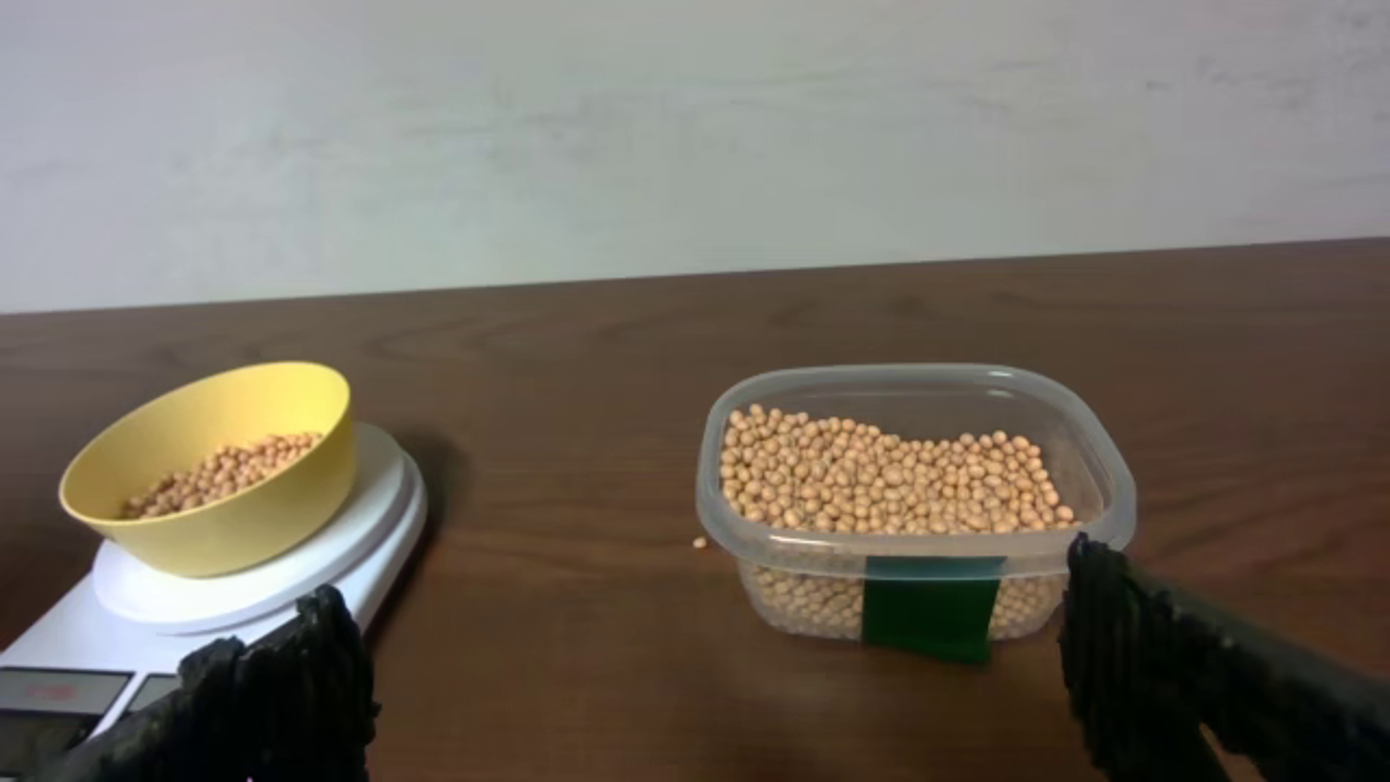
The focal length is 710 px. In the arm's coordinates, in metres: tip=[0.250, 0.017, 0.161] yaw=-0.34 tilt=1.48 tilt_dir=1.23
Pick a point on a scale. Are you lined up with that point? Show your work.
Scale: at (90, 665)
Where the gripper would land if lowered vertically: below the picture
Gap right in the picture ≈ -0.262 m
Gap up in the picture ≈ 0.130 m
Picture right, in the arm's axes = (cos(yaw), sin(yaw)) = (cos(-0.34), sin(-0.34)) = (0.943, -0.333)
Picture up, in the arm's axes = (-sin(yaw), cos(yaw)) = (0.333, 0.943)
Move = gap right * picture right + gap up * picture up = -0.262 * (0.943, -0.333) + 0.130 * (0.333, 0.943) = (-0.204, 0.210) m
New position = tip + move = (0.250, 0.017) + (-0.204, 0.210) = (0.046, 0.227) m
Length of the move = sqrt((-0.204)^2 + 0.210^2) = 0.293 m
Lined up (within 0.02 m)? 0.293 >= 0.02, so no
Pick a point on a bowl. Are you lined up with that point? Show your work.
Bowl: at (287, 398)
Where the gripper would land if lowered vertically: below the picture
Gap right in the picture ≈ -0.219 m
Gap up in the picture ≈ 0.251 m
Picture right, in the arm's axes = (cos(yaw), sin(yaw)) = (cos(-0.34), sin(-0.34)) = (0.943, -0.333)
Picture up, in the arm's axes = (-sin(yaw), cos(yaw)) = (0.333, 0.943)
Move = gap right * picture right + gap up * picture up = -0.219 * (0.943, -0.333) + 0.251 * (0.333, 0.943) = (-0.123, 0.310) m
New position = tip + move = (0.250, 0.017) + (-0.123, 0.310) = (0.127, 0.327) m
Length of the move = sqrt((-0.123)^2 + 0.310^2) = 0.334 m
Lined up (within 0.02 m)? 0.334 >= 0.02, so no
